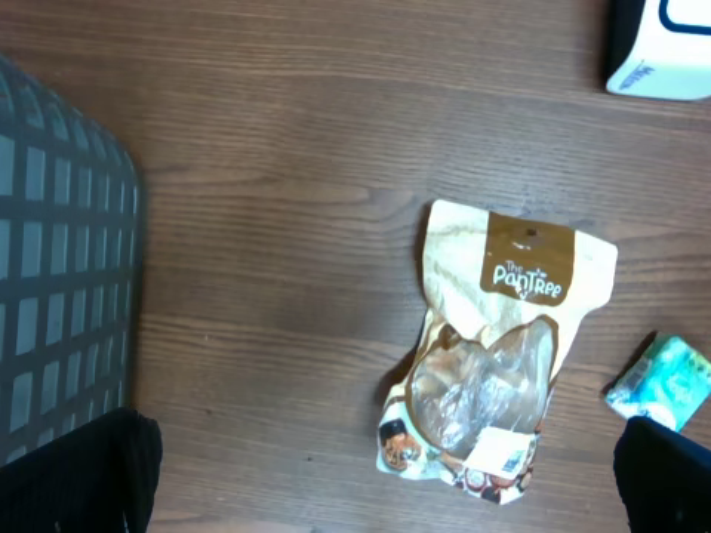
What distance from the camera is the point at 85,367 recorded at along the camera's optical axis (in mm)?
313

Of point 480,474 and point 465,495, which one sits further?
point 465,495

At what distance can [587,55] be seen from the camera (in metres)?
0.38

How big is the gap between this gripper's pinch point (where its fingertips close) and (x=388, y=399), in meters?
0.28

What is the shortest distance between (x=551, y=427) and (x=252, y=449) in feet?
0.82

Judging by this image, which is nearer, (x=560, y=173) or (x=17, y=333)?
(x=17, y=333)

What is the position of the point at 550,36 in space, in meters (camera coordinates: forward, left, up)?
(0.384, -0.160, 0.189)

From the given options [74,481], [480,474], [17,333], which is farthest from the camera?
[480,474]

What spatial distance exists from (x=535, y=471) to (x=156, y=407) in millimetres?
320

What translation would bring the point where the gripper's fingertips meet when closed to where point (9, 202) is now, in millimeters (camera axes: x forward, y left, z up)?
(126, 158, 63)

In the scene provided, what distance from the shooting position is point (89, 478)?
80mm

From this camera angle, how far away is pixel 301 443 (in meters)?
0.40

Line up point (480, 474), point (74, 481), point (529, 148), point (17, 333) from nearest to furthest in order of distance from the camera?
point (74, 481) → point (17, 333) → point (480, 474) → point (529, 148)

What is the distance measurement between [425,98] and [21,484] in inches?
14.86

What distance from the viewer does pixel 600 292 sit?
1.177ft

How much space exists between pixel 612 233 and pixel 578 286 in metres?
0.07

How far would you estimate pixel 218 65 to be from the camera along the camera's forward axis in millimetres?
396

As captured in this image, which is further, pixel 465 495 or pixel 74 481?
pixel 465 495

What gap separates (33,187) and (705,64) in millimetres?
421

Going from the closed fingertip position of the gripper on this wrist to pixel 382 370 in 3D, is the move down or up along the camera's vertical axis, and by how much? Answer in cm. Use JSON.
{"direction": "down", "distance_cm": 5.2}

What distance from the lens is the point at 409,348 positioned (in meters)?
0.40

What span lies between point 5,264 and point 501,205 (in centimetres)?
32.6

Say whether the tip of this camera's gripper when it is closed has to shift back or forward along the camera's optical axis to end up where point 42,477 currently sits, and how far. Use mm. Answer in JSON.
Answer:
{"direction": "back", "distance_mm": 25}

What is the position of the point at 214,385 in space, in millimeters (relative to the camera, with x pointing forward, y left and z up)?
(402, 116, -98)

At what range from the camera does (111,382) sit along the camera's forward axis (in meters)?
0.36

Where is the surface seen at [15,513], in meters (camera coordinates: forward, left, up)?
(0.066, 0.045, -0.033)

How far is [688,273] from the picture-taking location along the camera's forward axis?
0.38 m
